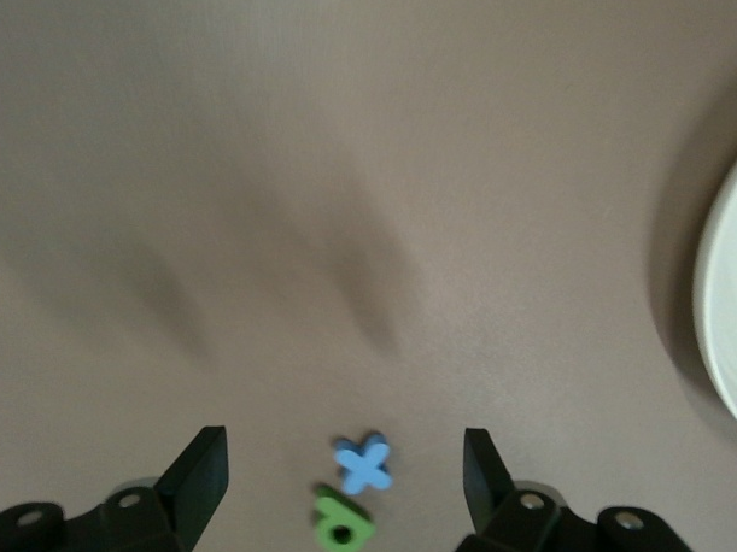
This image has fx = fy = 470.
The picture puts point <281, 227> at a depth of 19.4 centimeters.
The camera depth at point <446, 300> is 20.6 centimeters.
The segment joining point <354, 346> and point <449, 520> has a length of 10.3 centimeters.
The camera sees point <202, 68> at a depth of 18.0 centimeters.
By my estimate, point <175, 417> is 20.7 centimeters from the camera.
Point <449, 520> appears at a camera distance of 22.8 centimeters.
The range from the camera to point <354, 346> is 20.7 centimeters.
